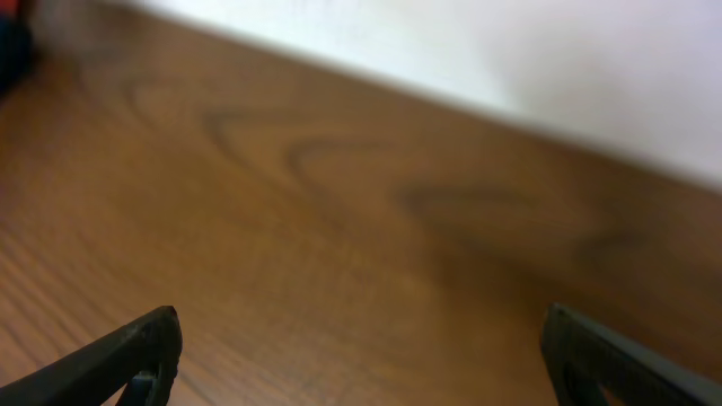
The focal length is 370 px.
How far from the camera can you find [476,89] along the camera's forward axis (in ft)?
1.00

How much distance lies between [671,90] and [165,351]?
305 millimetres

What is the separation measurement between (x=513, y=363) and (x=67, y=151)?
424 millimetres

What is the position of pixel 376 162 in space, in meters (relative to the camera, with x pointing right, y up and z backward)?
(0.016, 0.032, -0.309)

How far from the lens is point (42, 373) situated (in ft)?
0.21

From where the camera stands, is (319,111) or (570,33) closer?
(570,33)

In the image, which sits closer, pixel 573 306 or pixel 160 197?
pixel 573 306

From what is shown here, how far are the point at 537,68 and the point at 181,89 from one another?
1.069 feet

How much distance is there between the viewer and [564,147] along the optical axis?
0.979ft

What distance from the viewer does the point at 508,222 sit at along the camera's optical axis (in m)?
0.28

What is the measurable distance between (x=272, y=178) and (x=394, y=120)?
11.9 cm

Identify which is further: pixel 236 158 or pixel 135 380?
pixel 236 158

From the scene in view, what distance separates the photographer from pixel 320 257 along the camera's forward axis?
0.28 meters

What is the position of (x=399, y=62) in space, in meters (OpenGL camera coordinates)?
(0.037, 0.121, -0.318)

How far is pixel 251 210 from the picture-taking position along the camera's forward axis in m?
0.30

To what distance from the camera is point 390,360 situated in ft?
0.80

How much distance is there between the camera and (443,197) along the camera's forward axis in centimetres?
29.0

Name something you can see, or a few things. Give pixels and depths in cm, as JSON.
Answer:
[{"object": "white backdrop", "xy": [509, 68], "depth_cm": 27.2}]
